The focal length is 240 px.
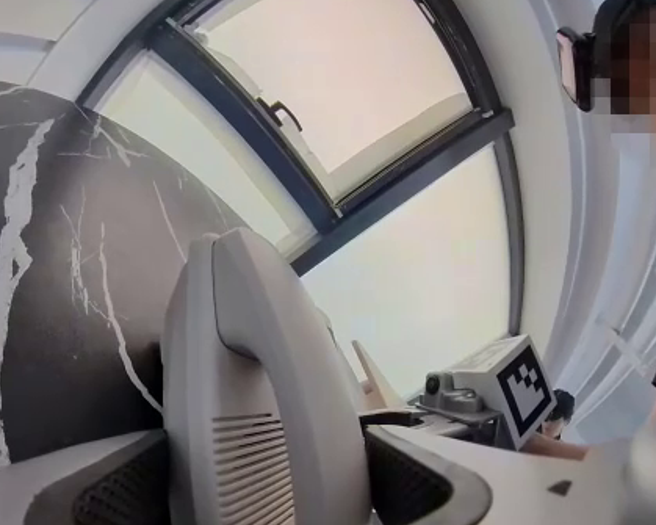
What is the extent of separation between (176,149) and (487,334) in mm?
1863

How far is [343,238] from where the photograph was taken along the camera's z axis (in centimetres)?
84.2

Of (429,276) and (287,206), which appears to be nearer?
(287,206)

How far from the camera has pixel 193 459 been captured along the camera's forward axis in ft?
0.195

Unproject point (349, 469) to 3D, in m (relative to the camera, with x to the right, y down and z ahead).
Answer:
(0.013, 0.075, 0.068)

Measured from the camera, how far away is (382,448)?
8.2 centimetres

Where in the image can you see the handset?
(268, 461)

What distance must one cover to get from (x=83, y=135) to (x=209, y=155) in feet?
1.790

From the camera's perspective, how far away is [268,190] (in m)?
0.757

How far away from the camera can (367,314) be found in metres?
1.065

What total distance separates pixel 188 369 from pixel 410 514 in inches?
4.23

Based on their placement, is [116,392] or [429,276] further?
[429,276]

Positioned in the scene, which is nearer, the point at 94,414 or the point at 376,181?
the point at 94,414

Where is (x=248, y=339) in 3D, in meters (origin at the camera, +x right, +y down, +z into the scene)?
(-0.030, 0.029, 0.084)

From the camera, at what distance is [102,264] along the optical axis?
0.102 m

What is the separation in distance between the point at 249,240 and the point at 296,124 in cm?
75.8

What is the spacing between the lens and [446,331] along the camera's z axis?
1280 millimetres

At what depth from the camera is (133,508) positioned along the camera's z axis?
3.6cm
